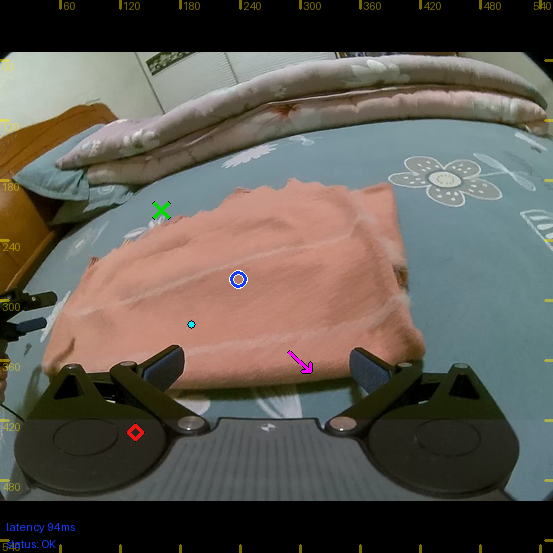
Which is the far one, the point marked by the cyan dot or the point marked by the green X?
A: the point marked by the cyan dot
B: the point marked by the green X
B
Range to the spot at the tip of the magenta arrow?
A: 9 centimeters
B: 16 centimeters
B
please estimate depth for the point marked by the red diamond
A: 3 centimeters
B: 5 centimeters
B
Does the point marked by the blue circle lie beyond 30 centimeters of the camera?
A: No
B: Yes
A
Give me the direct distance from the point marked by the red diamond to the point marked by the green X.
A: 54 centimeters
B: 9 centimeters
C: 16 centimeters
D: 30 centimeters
A
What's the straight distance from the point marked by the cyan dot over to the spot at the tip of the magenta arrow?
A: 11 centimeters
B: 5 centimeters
A
